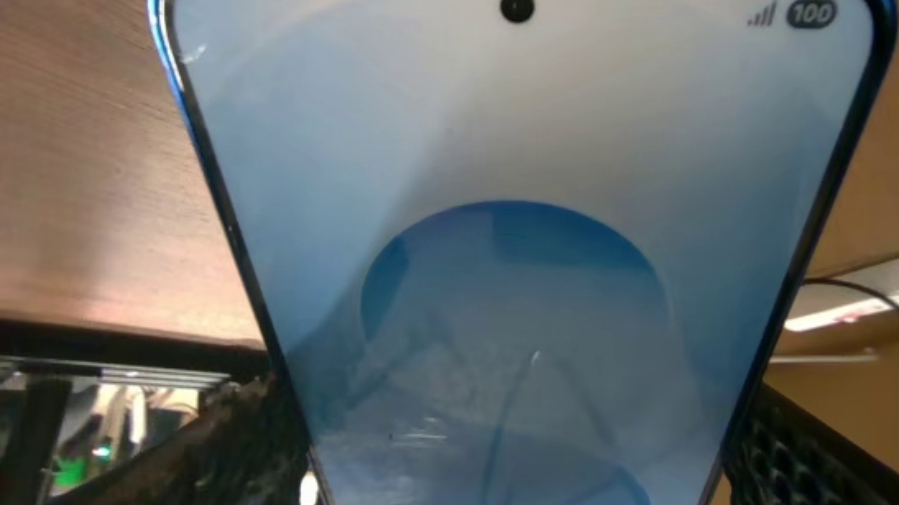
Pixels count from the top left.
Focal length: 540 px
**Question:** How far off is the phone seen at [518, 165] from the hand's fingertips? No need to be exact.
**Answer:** 5 centimetres away.

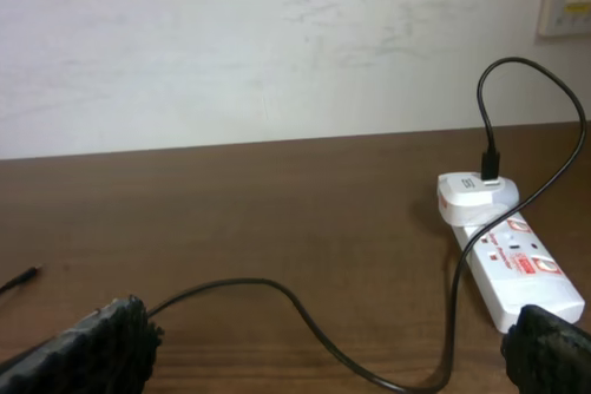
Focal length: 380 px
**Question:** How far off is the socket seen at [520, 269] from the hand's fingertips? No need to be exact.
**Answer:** 26 centimetres away.

